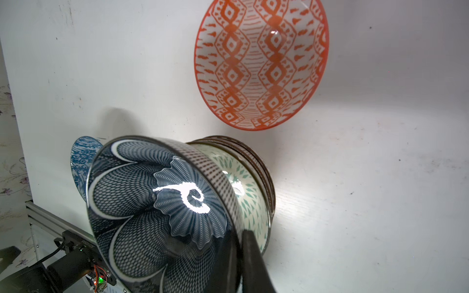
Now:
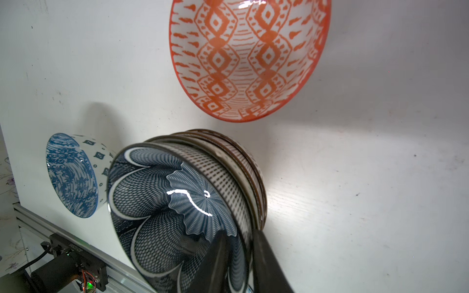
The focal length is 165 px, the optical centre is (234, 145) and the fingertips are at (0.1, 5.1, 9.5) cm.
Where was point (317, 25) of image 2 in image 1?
[318, 55]
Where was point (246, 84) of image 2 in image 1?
[256, 97]
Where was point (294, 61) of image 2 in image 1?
[298, 79]
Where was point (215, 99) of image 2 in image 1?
[230, 110]
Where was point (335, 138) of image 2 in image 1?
[333, 144]
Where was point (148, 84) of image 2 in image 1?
[166, 93]
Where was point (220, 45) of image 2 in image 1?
[234, 63]
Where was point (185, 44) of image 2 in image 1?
[206, 63]
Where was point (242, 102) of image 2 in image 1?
[254, 113]
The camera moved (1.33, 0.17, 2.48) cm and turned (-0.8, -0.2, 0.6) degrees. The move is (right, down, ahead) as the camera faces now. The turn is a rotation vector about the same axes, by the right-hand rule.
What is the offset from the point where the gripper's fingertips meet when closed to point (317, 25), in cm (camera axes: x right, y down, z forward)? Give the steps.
Same point in image 1: (318, 55)
Lens distortion: small
With the camera's turn undone = (318, 55) rotated by (0.8, 0.2, -0.6) degrees = (318, 51)
Disparity in y = 51 − 25 = 26 px
Pixels from centre = 51 − 145 = -94 px
Depth = (focal length × move down − pixels from centre × move ahead) ÷ disparity = (165 × 0.17 − (-94) × 2.48) ÷ 26 = (28.05 − (-233.12)) ÷ 26 = 261.17 ÷ 26 = 10.0 cm
Right of the camera ≈ 5.0 cm
Down from the camera ≈ -6.8 cm
Offset = (right, down, depth) − fingertips = (5.0, -6.8, 10.0) − (0.1, 5.1, 9.5) = (4.9, -11.9, 0.5) cm
Would the fingertips close on that exact spot? no
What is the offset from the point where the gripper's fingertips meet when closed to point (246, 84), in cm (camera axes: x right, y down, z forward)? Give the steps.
Same point in image 1: (256, 97)
Lens distortion: small
With the camera's turn undone = (256, 97) rotated by (0.8, 0.2, -0.6) degrees = (256, 94)
Disparity in x = 256 − 246 = 10 px
Pixels from centre = 256 − 234 = 22 px
Depth = (focal length × move right − pixels from centre × move ahead) ÷ disparity = (165 × 1.33 − 22 × 2.48) ÷ 10 = (219.45 − 54.56) ÷ 10 = 164.89 ÷ 10 = 16.5 cm
Right of the camera ≈ 1.1 cm
Down from the camera ≈ -5.7 cm
Offset = (right, down, depth) − fingertips = (1.1, -5.7, 16.5) − (0.1, 5.1, 9.5) = (1.0, -10.8, 7.0) cm
Would the fingertips close on that exact spot? no
